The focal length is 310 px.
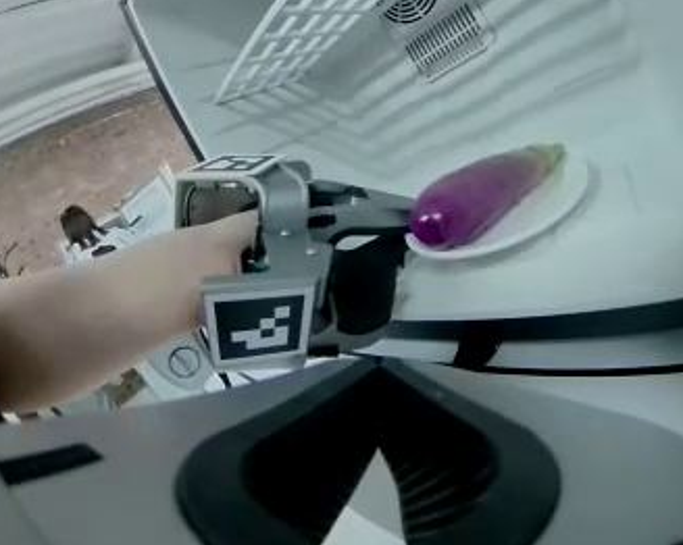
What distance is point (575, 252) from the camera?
16.8 centimetres

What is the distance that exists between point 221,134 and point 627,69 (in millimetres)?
403

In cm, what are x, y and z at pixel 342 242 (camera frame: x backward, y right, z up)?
(-23.6, 0.1, 2.2)

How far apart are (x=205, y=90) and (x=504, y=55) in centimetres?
31.7

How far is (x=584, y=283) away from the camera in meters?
0.15

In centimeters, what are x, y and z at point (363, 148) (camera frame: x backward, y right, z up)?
(-41.5, 2.8, 17.2)

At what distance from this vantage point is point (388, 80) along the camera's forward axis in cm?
33.2

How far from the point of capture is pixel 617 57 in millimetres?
170

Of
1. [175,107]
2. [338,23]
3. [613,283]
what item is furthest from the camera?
[175,107]

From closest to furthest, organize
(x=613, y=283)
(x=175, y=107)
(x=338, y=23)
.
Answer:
(x=613, y=283)
(x=338, y=23)
(x=175, y=107)

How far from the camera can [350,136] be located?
1.331 ft

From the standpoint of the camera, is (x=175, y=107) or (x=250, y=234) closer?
(x=250, y=234)

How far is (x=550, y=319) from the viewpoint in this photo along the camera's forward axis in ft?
0.52

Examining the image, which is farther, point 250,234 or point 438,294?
point 438,294

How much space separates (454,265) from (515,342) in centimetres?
8.0

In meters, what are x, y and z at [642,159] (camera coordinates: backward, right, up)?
(-0.176, 0.244, 0.083)

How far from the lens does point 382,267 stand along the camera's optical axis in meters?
0.22

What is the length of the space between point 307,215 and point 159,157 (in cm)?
296.5

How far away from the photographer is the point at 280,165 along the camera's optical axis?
8.07 inches

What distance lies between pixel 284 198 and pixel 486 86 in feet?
0.83

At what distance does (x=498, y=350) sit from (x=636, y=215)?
137 millimetres

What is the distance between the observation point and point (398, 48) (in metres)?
0.30

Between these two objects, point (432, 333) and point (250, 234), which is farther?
point (432, 333)
